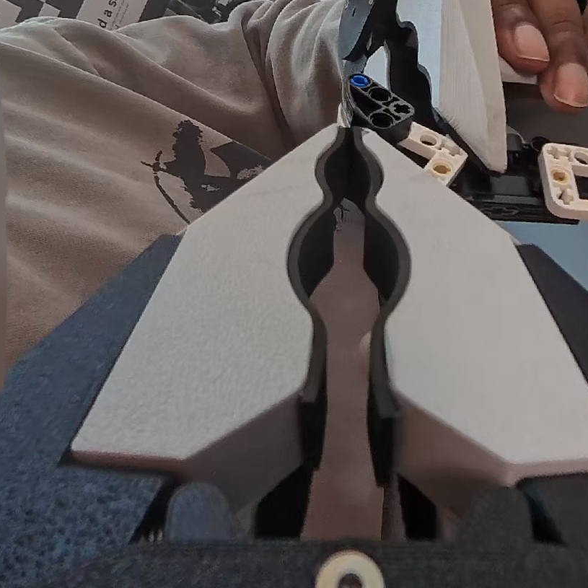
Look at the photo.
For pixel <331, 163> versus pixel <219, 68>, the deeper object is pixel <219, 68>.
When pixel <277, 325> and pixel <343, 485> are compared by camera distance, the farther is pixel <343, 485>.
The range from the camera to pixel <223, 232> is 9.9 centimetres.
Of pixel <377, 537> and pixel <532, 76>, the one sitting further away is pixel <377, 537>.
